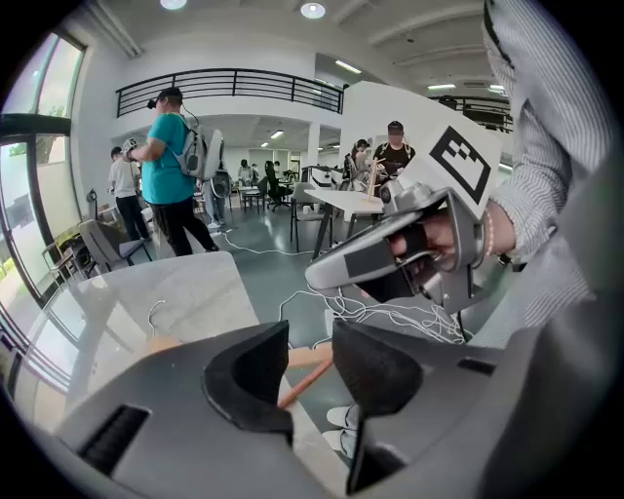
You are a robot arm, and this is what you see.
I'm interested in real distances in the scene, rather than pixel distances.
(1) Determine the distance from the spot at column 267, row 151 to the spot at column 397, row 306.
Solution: About 6.32 metres
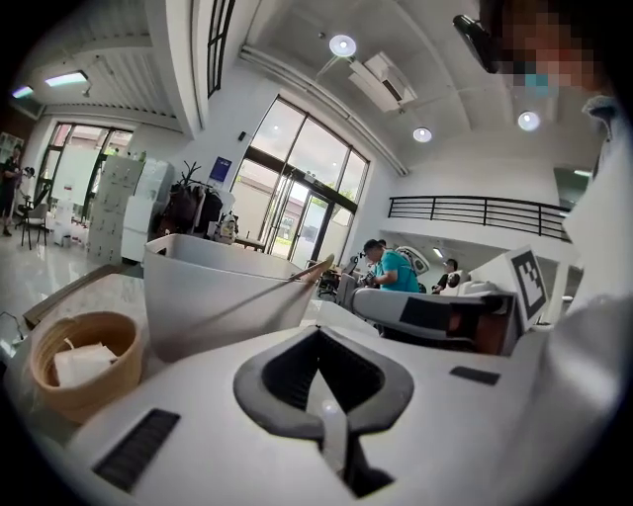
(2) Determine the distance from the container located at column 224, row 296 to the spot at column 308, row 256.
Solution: About 4.01 metres
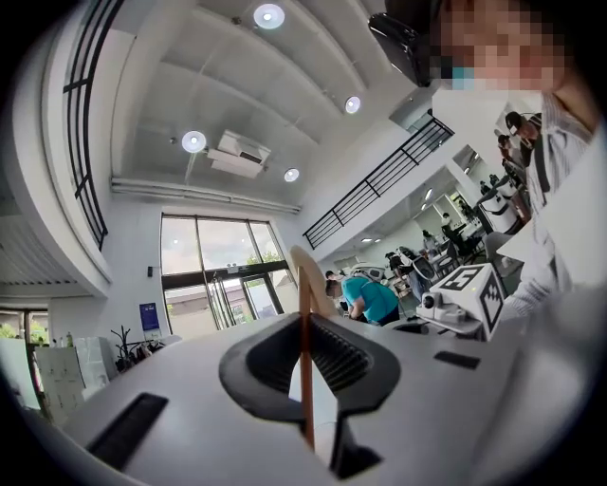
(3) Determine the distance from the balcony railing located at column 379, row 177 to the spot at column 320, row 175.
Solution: About 2.39 metres
